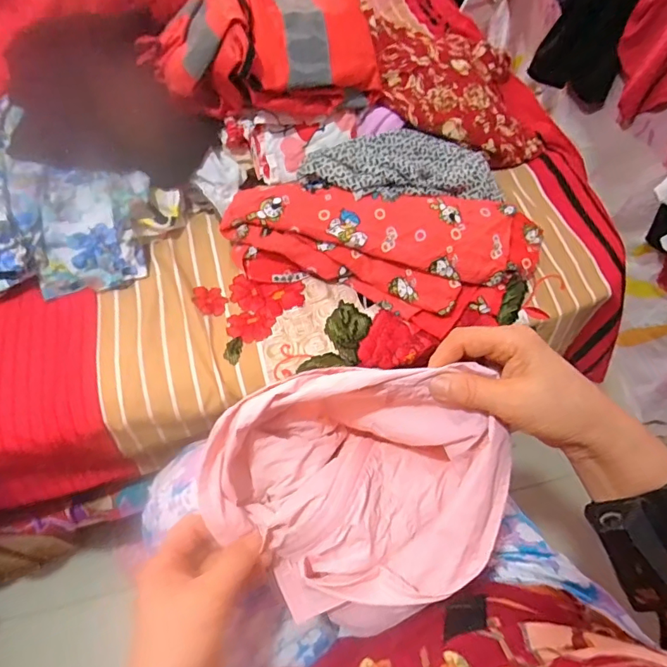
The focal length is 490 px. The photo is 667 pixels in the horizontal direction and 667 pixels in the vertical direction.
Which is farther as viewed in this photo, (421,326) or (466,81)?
(466,81)

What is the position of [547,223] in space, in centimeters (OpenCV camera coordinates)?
(27.8, -14.4, 63.8)

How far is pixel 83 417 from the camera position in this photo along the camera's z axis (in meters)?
0.485

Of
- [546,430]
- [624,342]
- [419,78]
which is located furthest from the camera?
[624,342]

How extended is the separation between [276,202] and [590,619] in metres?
0.477

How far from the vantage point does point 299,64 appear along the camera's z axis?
553 millimetres

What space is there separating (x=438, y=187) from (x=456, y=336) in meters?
0.309

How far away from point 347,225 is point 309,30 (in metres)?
0.220

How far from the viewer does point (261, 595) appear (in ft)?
1.340

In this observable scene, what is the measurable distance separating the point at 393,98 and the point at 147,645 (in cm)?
60.2

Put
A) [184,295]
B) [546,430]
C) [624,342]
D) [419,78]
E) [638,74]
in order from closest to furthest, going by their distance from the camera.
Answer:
[546,430], [184,295], [419,78], [638,74], [624,342]

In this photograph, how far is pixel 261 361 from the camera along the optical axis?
1.733ft

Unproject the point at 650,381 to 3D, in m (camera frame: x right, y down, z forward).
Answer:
(0.666, 0.100, 1.029)

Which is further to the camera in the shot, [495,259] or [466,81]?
[466,81]

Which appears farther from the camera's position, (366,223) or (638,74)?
(638,74)

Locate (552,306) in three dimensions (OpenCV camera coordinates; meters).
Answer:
(0.262, -0.032, 0.588)

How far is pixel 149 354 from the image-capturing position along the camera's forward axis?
1.708 feet

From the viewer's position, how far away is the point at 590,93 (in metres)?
0.976

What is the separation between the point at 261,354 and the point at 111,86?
34.5cm

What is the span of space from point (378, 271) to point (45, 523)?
511 millimetres

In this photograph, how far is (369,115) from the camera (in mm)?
599

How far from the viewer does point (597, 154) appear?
40.50 inches

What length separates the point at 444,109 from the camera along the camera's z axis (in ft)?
2.023
